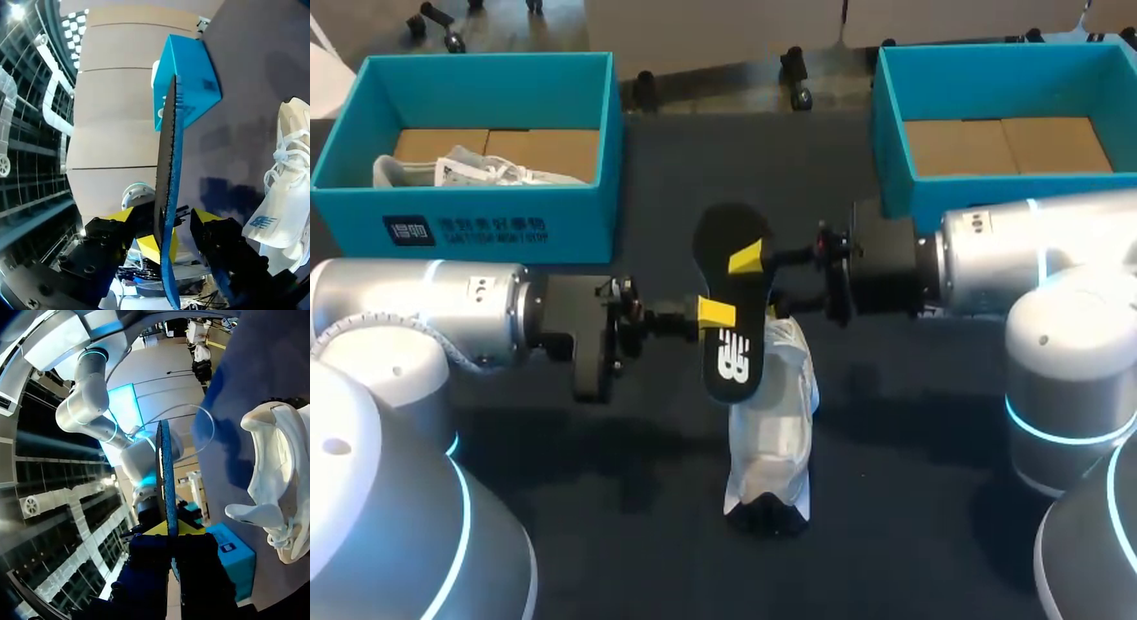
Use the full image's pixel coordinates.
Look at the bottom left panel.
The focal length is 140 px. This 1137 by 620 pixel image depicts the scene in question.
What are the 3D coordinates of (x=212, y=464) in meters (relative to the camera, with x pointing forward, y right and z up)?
(0.672, 0.298, 0.006)

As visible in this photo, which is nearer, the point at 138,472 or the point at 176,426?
the point at 138,472

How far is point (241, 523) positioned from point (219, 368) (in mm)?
567

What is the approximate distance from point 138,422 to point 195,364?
55.97 inches

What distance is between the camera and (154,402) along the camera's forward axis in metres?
2.15

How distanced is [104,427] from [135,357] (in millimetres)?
2471

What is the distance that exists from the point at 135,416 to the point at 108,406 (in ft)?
4.39

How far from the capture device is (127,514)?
592.3 centimetres

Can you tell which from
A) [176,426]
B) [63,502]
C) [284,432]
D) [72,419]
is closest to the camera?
[284,432]

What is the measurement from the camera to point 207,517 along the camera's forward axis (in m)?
1.75

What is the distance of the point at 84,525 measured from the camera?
3.69 metres

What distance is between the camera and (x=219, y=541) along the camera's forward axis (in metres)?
0.48

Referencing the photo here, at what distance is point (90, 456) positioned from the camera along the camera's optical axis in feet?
15.90

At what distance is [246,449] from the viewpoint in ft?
1.04

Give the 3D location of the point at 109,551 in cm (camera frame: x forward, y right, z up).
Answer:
(419.9, -186.2, -321.6)

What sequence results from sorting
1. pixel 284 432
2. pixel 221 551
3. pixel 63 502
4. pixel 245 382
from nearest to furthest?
pixel 284 432, pixel 245 382, pixel 221 551, pixel 63 502

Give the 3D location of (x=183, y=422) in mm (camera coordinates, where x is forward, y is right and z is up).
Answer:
(2149, 451, 703)

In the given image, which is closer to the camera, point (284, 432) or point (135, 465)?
point (284, 432)

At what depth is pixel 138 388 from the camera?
214.5 cm

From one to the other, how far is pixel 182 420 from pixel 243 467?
1.94 meters

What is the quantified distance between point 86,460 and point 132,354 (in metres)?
3.88

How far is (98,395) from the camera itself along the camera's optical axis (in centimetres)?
34.1

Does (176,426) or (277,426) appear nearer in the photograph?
(277,426)
